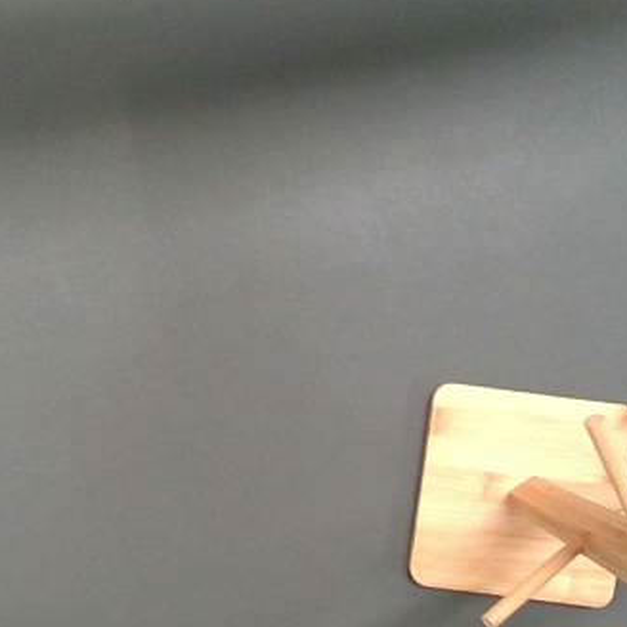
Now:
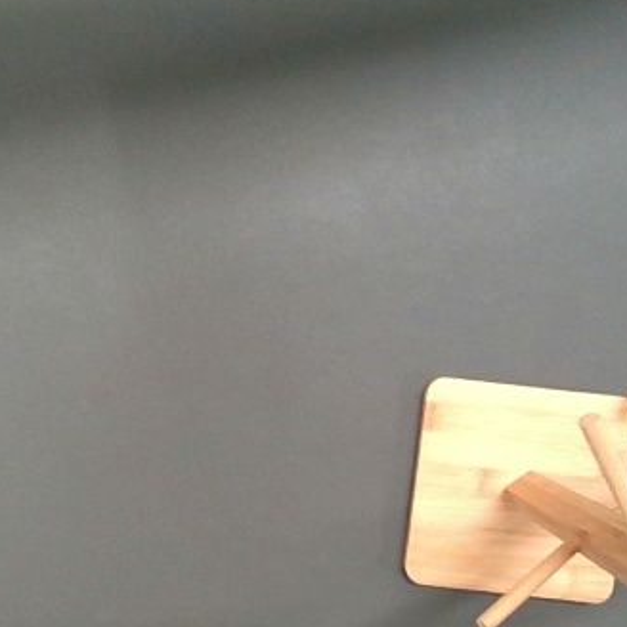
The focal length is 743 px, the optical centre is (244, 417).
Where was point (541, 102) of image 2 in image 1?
[549, 117]
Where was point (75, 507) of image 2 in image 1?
[87, 505]
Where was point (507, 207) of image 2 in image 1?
[514, 218]
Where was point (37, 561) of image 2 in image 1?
[49, 557]
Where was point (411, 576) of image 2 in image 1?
[416, 578]
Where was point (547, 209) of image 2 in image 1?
[553, 221]
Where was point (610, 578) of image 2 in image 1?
[612, 580]
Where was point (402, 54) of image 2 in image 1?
[414, 69]
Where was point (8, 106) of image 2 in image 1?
[30, 112]
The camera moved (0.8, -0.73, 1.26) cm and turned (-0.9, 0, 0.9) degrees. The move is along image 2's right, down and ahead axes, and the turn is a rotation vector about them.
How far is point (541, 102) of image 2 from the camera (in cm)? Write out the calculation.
Same point in image 1: (549, 117)
Lens distortion: small
With the camera's turn undone = (549, 117) rotated by (0.9, 0, -0.9) degrees = (546, 99)
Shift in x = 546 - 541 = 5 px, too small to triangulate
Depth ~ 54.9 cm
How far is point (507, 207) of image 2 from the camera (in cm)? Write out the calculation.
Same point in image 1: (514, 218)
Lens distortion: small
With the camera's turn undone = (514, 218) rotated by (0.9, 0, -0.9) degrees = (512, 201)
Shift in y = 201 - 207 = -6 px, too small to triangulate
Depth ~ 55.5 cm
